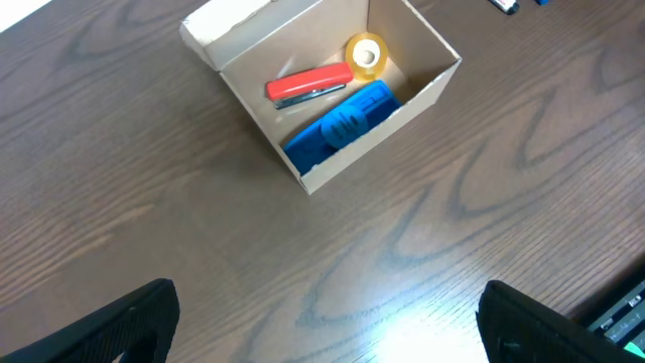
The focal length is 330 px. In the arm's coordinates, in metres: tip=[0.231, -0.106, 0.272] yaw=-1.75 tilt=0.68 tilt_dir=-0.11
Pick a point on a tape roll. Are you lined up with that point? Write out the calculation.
Tape roll: pixel (366, 51)
Spot straight below the gripper: (337, 267)
Offset right in the picture ≈ 0.036 m
Offset up in the picture ≈ 0.256 m
Picture right, in the arm's axes = (cos(yaw), sin(yaw)) = (cos(-1.75), sin(-1.75)) = (-0.178, -0.984)
Picture up, in the arm's axes = (-sin(yaw), cos(yaw)) = (0.984, -0.178)
Move = offset right × picture right + offset up × picture up = 0.036 × (-0.178, -0.984) + 0.256 × (0.984, -0.178) = (0.245, -0.081) m
Goal = tip + move = (0.231, -0.106) + (0.245, -0.081) = (0.476, -0.187) m
Length of the move = √(0.245² + (-0.081)²) = 0.258 m
Lined up (within 0.02 m)? 0.258 ≥ 0.02, so no
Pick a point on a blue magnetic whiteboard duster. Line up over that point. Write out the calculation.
Blue magnetic whiteboard duster: pixel (368, 107)
Spot straight below the gripper: (337, 267)
Offset right in the picture ≈ 0.037 m
Offset up in the picture ≈ 0.179 m
Picture right, in the arm's axes = (cos(yaw), sin(yaw)) = (cos(-1.75), sin(-1.75)) = (-0.178, -0.984)
Picture up, in the arm's axes = (-sin(yaw), cos(yaw)) = (0.984, -0.178)
Move = offset right × picture right + offset up × picture up = 0.037 × (-0.178, -0.984) + 0.179 × (0.984, -0.178) = (0.170, -0.068) m
Goal = tip + move = (0.231, -0.106) + (0.170, -0.068) = (0.401, -0.174) m
Length of the move = √(0.170² + (-0.068)²) = 0.183 m
Lined up before moving (within 0.02 m)? 0.183 ≥ 0.02, so no
